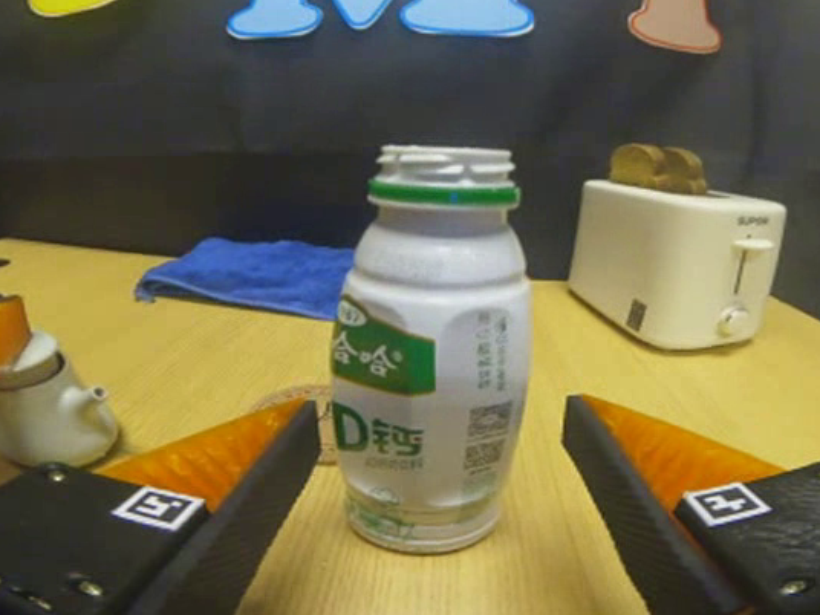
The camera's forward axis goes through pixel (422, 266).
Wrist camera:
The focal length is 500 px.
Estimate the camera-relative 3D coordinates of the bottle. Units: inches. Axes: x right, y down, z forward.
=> [0.1, 0.6, 4.9]
